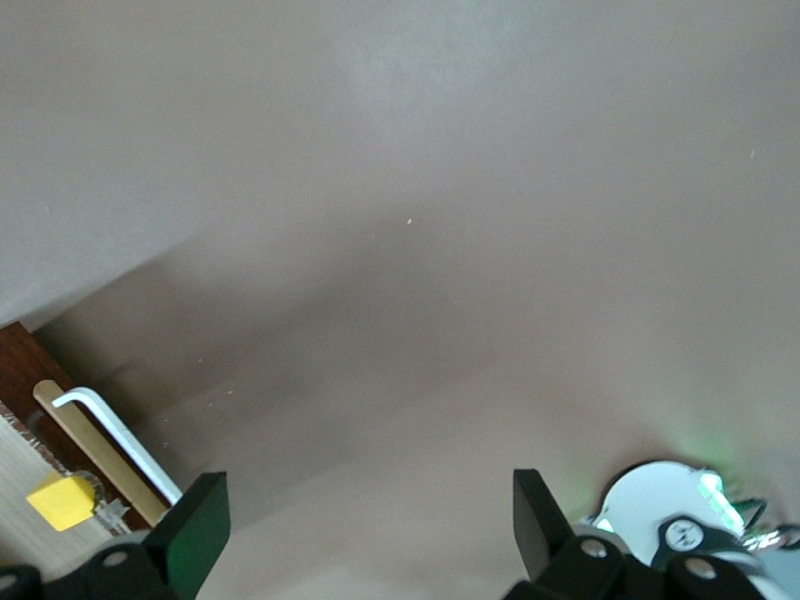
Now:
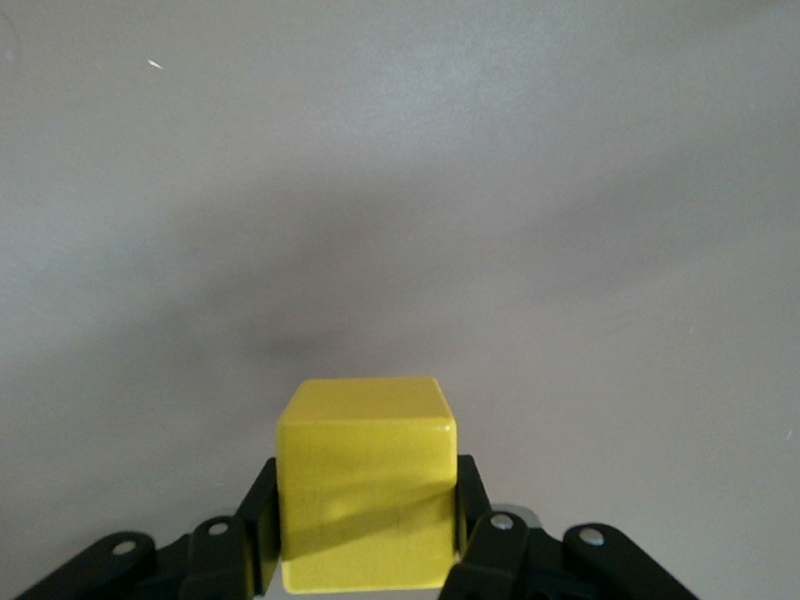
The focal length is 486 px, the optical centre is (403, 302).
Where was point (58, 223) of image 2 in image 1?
[277, 62]
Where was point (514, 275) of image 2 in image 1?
[550, 55]
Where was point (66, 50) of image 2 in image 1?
out of view
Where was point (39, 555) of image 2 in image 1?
[274, 296]
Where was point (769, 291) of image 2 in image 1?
[722, 41]
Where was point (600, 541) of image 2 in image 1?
on the gripper
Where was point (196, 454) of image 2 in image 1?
[365, 210]
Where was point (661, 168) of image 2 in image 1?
out of view
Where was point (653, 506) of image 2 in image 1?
[666, 216]
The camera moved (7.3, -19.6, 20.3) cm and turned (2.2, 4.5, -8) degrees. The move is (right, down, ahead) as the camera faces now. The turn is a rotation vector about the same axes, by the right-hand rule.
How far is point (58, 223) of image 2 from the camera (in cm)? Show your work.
Same point in image 1: (277, 62)
Lens distortion: small
With the camera's turn undone = (277, 62) rotated by (-2.2, -4.5, 8) degrees = (272, 62)
Disparity in x = 272 - 58 = 214 px
Pixels from centre = 272 - 403 = -131 px
Depth = (focal length · move right - pixels from centre · move ahead) / disparity = (486 · 7.3 - (-131) · 20.3) / 214 = (3547.8 - (-2659.3)) / 214 = 6207.1 / 214 = 29.0 cm
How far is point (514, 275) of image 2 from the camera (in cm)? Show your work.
Same point in image 1: (550, 55)
Lens distortion: small
With the camera's turn undone = (550, 55) rotated by (-2.2, -4.5, 8) degrees = (537, 102)
Disparity in y = 102 - 275 = -173 px
Pixels from centre = 102 - 302 = -200 px
Depth = (focal length · move down - pixels from centre · move ahead) / disparity = (486 · (-19.6) - (-200) · 20.3) / (-173) = (-9525.6 - (-4060)) / (-173) = -5465.6 / (-173) = 31.6 cm
